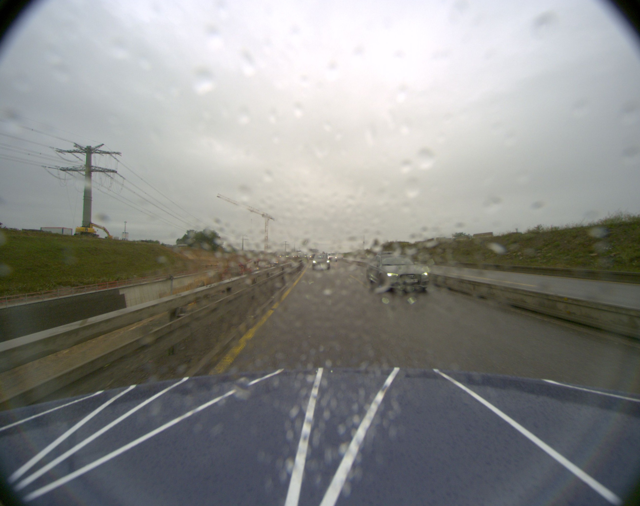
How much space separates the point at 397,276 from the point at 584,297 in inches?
226

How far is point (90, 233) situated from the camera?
195 feet

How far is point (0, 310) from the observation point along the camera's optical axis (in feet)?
89.2

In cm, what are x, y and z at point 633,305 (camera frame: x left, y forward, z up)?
(-856, 616, -138)

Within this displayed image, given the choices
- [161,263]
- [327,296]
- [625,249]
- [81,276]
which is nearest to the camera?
[327,296]

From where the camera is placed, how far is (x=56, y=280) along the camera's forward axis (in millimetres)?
36994

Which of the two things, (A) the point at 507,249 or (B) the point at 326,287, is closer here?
(B) the point at 326,287

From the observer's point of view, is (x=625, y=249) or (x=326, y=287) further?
(x=625, y=249)

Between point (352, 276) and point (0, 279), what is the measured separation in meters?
50.1

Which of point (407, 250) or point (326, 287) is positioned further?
point (407, 250)

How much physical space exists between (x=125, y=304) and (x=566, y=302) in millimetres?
59233

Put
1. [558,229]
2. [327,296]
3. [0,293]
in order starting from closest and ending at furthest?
[327,296] → [558,229] → [0,293]

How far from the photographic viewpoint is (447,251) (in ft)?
119

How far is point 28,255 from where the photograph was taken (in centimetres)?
3795

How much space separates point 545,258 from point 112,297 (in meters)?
62.9

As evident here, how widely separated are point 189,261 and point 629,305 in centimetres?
9139

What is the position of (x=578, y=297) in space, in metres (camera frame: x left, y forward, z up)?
(-8.42, 7.36, -1.36)

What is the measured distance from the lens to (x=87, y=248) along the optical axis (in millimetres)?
49167

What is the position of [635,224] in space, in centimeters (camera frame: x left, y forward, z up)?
(-2352, 1683, 230)

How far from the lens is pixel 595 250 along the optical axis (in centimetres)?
1729

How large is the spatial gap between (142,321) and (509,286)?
12465mm

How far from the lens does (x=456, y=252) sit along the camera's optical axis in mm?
33999

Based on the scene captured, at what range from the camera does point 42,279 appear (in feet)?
117
